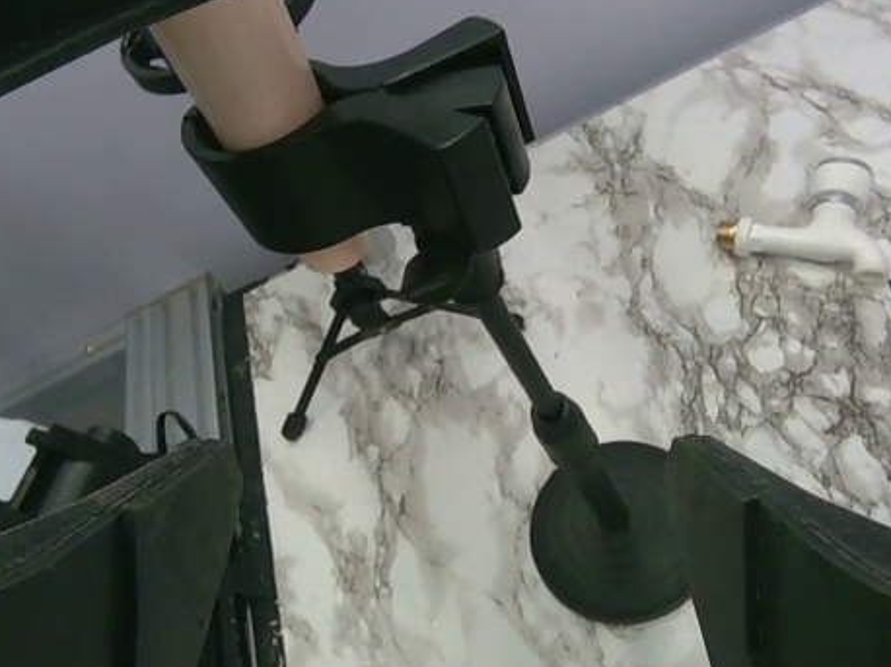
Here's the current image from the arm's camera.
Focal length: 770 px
Taking the beige microphone at (x=236, y=53) as the reference point, is the white tap fitting at (x=841, y=183) to the right or to the left in the picture?
A) left
B) right
B

Using the white tap fitting at (x=841, y=183) as the baseline, is the beige microphone at (x=236, y=53) farther from the camera or closer to it?
A) farther
B) closer
B

